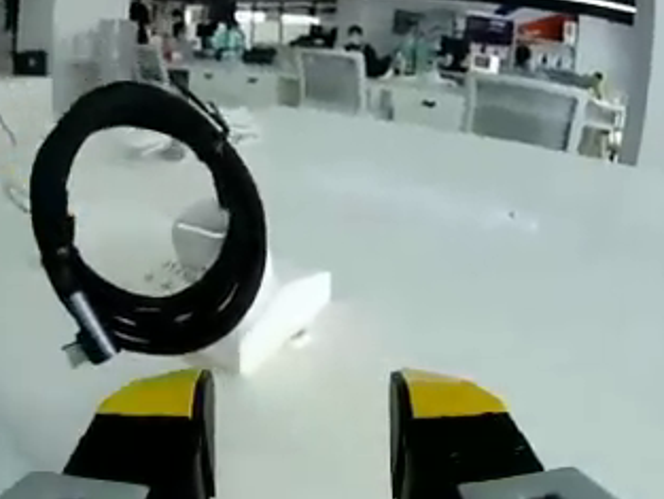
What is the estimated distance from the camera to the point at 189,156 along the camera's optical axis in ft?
1.98

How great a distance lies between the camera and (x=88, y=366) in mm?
203

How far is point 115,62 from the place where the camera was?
349.7 centimetres

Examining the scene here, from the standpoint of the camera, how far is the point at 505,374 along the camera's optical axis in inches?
9.69

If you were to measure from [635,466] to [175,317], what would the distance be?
22.5cm

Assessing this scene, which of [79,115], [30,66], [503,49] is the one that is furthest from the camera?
[503,49]

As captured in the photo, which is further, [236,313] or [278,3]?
[278,3]

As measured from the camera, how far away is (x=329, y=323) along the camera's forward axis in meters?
0.28

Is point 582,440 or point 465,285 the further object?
point 465,285

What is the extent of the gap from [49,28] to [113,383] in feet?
15.64

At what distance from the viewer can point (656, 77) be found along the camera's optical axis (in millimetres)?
2163

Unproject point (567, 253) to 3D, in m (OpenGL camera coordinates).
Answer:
(0.256, -0.012, -0.442)

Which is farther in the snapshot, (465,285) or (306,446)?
(465,285)

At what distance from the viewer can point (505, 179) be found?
0.69 metres

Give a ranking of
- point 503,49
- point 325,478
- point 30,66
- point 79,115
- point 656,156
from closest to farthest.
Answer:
point 79,115
point 325,478
point 656,156
point 30,66
point 503,49

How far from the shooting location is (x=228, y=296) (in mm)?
168

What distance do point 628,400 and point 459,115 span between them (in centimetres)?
221.5

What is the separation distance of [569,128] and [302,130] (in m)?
1.06

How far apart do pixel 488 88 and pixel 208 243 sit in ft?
4.94

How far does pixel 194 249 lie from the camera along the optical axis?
8.00 inches

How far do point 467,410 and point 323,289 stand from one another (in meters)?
0.19

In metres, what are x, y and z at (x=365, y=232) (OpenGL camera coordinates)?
(0.034, 0.017, -0.449)

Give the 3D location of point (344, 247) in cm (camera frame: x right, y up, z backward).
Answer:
(1.1, 0.2, -40.5)
